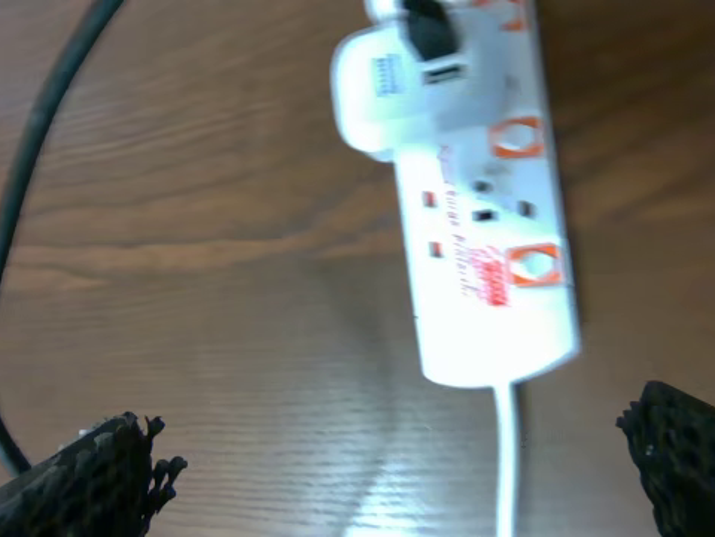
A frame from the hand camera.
1. Could you figure out which of point x=481, y=146 and point x=253, y=406 is farther away?
point x=253, y=406
2. Please determine how far apart point x=253, y=406 and point x=541, y=251 are. (Unit: mm)
~174 mm
3. How much further from the lens than point x=541, y=251 is point x=79, y=318, in mm?
~111 mm
4. For this image, determine the depth of point x=304, y=439. (Unit: mm)
~262 mm
